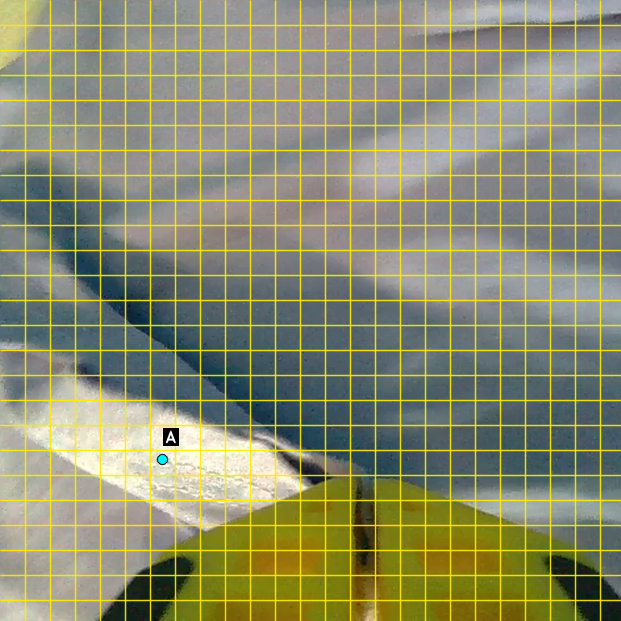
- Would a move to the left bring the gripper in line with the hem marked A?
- yes
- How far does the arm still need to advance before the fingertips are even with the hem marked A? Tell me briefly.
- About 39 millimetres, forward only.
